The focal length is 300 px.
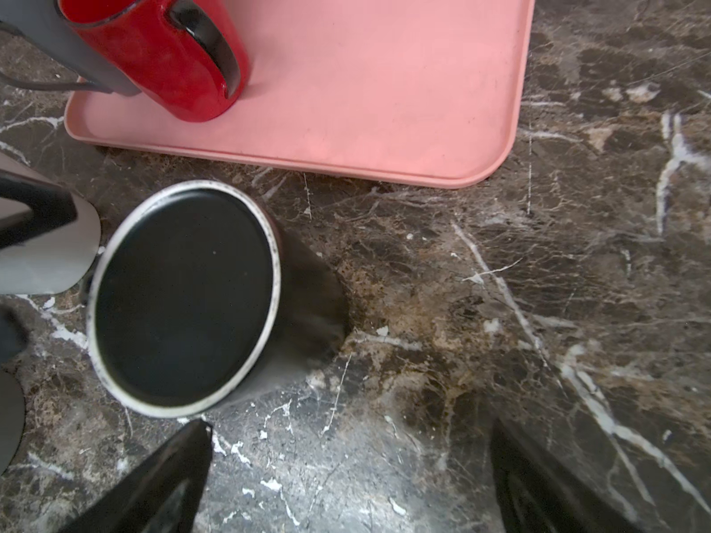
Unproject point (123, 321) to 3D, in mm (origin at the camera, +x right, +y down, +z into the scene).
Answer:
(-85, 19, 107)

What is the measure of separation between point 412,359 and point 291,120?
18.3cm

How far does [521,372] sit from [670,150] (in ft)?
0.48

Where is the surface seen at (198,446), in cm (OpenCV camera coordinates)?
(-4.7, 5.1, 8.9)

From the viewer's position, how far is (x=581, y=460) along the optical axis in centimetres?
15.0

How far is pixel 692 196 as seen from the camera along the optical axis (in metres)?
0.17

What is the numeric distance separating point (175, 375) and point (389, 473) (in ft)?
0.41

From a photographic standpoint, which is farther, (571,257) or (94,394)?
(94,394)

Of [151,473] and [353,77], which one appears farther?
[353,77]

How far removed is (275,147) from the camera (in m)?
0.23

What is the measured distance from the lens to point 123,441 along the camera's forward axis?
0.654ft

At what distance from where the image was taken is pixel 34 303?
0.795ft

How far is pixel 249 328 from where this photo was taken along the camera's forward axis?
9.4 centimetres

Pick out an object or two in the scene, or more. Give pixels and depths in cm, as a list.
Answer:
- red mug (162, 55): 18.5 cm
- white mug (15, 258): 19.0 cm

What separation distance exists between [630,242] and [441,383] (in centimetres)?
12.6

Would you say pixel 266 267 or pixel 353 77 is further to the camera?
pixel 353 77

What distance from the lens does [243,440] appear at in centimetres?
18.4

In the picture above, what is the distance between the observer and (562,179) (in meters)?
0.18
